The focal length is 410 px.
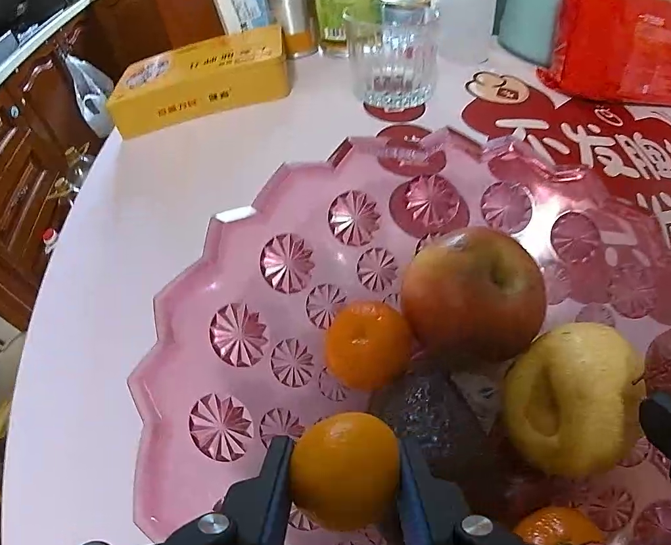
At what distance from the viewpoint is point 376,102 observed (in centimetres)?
34.6

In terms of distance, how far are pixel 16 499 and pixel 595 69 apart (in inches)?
24.54

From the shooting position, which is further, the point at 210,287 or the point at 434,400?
the point at 210,287

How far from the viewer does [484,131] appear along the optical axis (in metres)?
0.320

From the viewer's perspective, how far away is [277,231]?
0.197 meters

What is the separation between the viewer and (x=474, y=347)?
0.164 m

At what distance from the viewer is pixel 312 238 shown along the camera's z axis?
0.205 meters

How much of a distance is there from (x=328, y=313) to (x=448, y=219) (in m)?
0.083

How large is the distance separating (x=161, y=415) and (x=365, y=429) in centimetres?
8.6

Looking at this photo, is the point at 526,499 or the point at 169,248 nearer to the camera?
the point at 526,499

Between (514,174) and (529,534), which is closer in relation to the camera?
(529,534)

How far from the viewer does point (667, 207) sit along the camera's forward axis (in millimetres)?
267

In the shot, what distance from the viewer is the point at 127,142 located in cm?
36.9

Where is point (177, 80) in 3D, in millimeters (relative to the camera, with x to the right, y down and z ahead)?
(-148, -191, 338)

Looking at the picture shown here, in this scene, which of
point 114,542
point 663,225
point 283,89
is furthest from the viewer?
point 283,89

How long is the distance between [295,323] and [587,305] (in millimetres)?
157

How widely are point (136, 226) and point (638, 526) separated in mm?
371

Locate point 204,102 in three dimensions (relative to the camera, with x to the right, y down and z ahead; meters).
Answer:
(-0.125, -0.171, 0.359)

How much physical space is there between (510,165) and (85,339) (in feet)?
0.941

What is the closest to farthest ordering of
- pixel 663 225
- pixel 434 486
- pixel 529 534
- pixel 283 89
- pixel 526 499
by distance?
pixel 434 486 < pixel 529 534 < pixel 526 499 < pixel 663 225 < pixel 283 89

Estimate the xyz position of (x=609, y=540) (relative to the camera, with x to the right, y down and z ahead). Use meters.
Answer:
(0.123, 0.111, 0.118)

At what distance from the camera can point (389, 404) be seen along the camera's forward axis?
0.155 meters

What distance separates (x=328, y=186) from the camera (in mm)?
207
